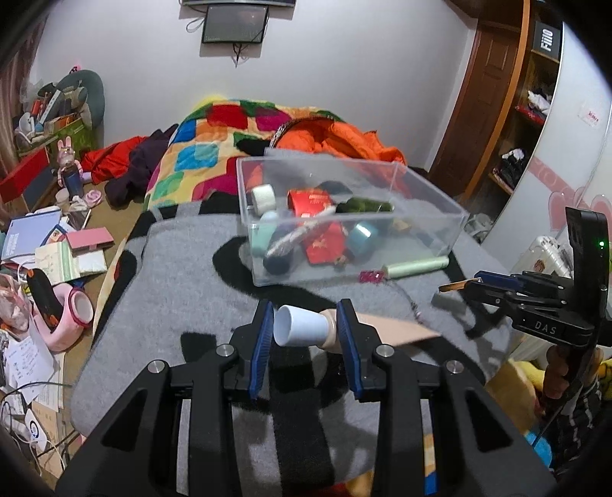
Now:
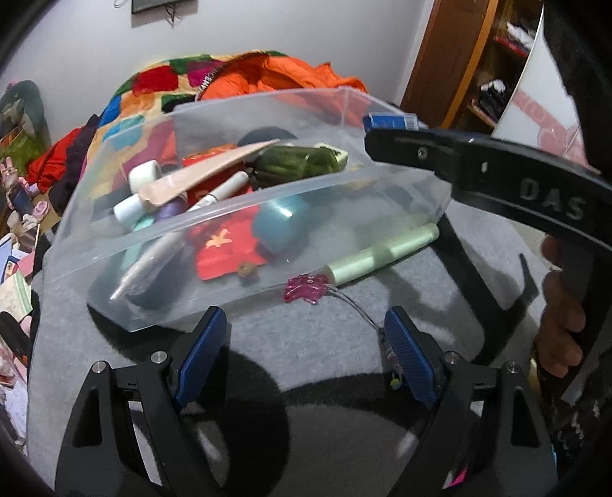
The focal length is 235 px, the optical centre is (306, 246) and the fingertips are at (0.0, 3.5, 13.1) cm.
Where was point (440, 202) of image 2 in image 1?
[449, 244]
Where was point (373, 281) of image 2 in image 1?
[408, 280]
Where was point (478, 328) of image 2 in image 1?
[471, 315]
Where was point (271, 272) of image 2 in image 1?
[351, 266]
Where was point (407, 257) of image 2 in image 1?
[429, 272]
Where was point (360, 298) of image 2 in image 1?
[402, 286]
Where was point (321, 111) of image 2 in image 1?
[371, 176]
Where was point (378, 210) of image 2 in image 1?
[411, 244]
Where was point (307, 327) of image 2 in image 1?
[373, 296]
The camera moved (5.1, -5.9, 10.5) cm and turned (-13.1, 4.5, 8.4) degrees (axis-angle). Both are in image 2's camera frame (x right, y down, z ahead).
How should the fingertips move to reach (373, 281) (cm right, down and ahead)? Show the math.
In image 1: (408, 280)
Lens distortion: small
With the camera's turn undone = (408, 280) rotated by (13.1, -4.5, -8.4) degrees = (387, 212)
Disparity in y = 212 - 281 = -69 px
Pixels from centre = 212 - 246 = -34 px
Depth = (focal length × move down - pixels from centre × move ahead) / disparity = (235 × (-5.9) - (-34) × 10.5) / (-69) = (-1386.5 - (-357)) / (-69) = -1029.5 / (-69) = 14.9 cm
Right of the camera ≈ 4.4 cm
Down from the camera ≈ 2.3 cm
Offset = (right, down, depth) - fingertips = (4.4, 2.3, 14.9) - (0.0, 3.5, 13.1) = (4.4, -1.2, 1.8) cm
Between the fingers? no
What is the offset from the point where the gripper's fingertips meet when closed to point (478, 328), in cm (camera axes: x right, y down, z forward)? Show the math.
In image 1: (471, 315)
Lens distortion: too large to triangulate
Depth ≈ 13.1 cm
Right of the camera ≈ 12.7 cm
Down from the camera ≈ 6.0 cm
Offset = (right, down, depth) - fingertips = (12.7, 6.0, 13.1) - (0.0, 3.5, 13.1) = (12.7, 2.5, 0.0) cm
Between the fingers? no
